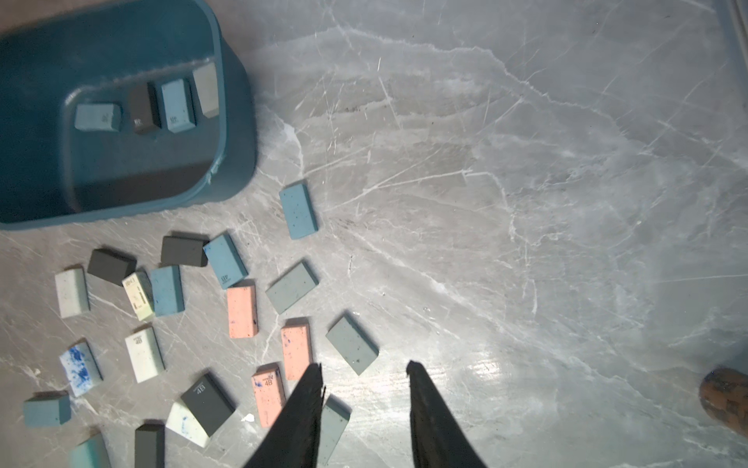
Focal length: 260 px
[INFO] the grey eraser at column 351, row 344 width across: 3 cm
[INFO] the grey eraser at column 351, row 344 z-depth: 23 cm
